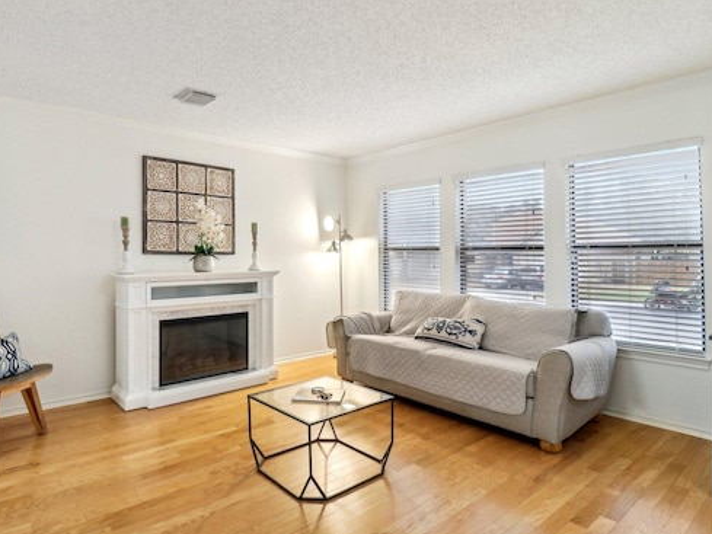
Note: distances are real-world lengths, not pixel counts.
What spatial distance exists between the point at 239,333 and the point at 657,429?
3.54 meters

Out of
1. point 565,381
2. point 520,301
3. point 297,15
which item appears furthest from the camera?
point 520,301

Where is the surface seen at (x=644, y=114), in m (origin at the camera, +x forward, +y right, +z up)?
(3.40, 2.11, 1.12)

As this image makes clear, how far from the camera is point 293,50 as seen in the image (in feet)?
8.96

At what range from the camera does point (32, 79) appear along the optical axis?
310 cm

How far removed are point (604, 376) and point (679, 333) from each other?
2.15 feet

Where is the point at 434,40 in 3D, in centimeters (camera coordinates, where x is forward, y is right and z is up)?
(265, 45, 131)

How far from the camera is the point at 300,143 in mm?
4929

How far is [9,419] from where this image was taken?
338cm

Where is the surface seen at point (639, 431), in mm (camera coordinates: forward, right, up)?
(3244, 1997, -1162)

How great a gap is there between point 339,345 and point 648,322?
98.4 inches

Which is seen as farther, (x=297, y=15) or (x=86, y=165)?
(x=86, y=165)

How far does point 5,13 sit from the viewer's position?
227 centimetres

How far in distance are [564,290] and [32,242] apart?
4358 mm

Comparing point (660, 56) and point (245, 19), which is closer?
point (245, 19)

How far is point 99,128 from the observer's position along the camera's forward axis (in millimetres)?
3888

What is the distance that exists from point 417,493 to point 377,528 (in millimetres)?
383

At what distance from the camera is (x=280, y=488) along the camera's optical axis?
2.42m

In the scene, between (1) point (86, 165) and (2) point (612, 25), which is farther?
(1) point (86, 165)

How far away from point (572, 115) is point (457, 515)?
3.19m

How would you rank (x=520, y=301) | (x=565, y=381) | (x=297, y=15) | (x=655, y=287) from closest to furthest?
(x=297, y=15), (x=565, y=381), (x=655, y=287), (x=520, y=301)

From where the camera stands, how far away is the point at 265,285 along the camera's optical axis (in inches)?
181

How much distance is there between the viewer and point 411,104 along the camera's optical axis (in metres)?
3.73
